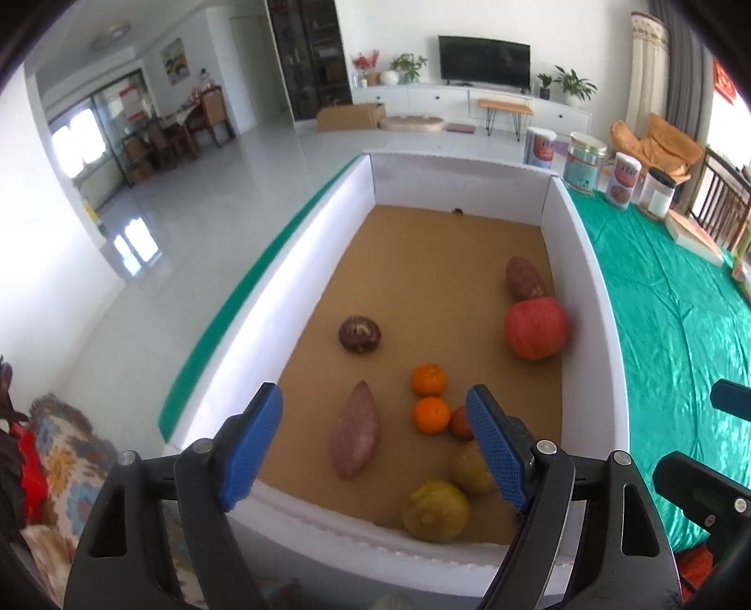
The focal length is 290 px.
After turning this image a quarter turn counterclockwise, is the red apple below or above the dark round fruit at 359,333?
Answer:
Above
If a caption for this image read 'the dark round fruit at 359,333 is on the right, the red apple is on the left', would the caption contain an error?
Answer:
Yes
